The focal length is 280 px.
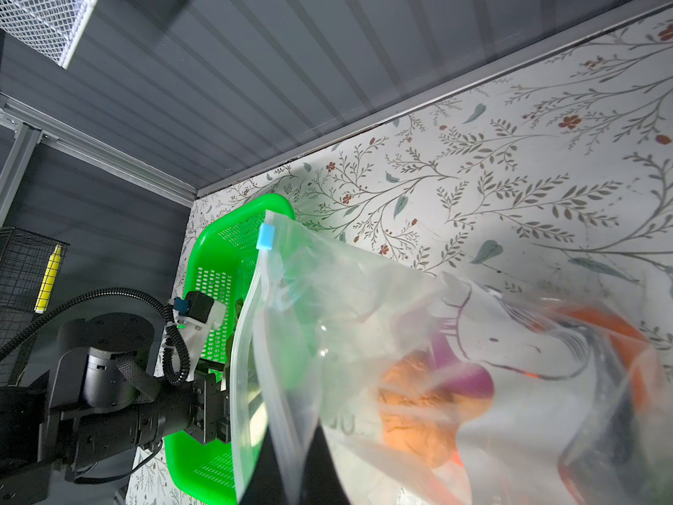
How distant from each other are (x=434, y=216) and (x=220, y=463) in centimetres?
44.1

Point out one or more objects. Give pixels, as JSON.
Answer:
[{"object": "blue slider", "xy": [265, 236]}]

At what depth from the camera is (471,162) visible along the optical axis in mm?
362

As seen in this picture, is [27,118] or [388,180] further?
[27,118]

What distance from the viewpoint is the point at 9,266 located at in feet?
1.550

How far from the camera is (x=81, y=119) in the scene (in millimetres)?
528

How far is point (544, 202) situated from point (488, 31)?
212 mm

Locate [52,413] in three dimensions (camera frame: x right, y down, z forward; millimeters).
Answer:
(-223, 120, 195)

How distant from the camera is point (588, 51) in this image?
0.326 m

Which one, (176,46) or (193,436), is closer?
(193,436)

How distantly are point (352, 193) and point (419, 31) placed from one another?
0.676 feet

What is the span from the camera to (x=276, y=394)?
0.277ft

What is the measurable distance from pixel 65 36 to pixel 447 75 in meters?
0.455

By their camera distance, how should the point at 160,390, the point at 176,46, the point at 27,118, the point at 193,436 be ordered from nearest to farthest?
the point at 160,390, the point at 193,436, the point at 176,46, the point at 27,118

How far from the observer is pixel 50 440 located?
193mm

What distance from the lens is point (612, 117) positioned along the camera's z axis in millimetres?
302

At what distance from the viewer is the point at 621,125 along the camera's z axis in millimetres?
297

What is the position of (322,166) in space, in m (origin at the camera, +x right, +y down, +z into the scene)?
(-0.028, -0.143, 0.503)
